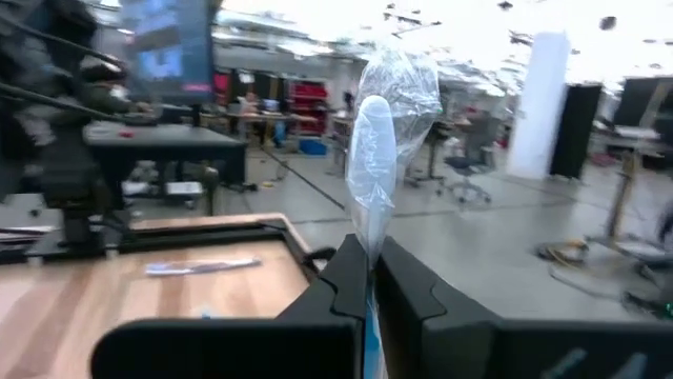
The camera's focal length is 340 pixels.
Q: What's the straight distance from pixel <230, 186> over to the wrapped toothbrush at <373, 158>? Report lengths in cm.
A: Going straight from pixel <230, 186> to the wrapped toothbrush at <373, 158> covers 391.7 cm.
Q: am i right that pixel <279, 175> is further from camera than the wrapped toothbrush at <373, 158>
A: Yes.
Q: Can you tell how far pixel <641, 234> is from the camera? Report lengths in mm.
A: The camera sees pixel <641, 234> at a depth of 3145 mm.
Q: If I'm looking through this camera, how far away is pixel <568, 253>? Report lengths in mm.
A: From the lens, pixel <568, 253> is about 2992 mm away.
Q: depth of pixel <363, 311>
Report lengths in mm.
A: In this image, the depth of pixel <363, 311> is roughly 62 mm.
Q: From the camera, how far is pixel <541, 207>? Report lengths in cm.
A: The camera sees pixel <541, 207> at a depth of 440.2 cm.
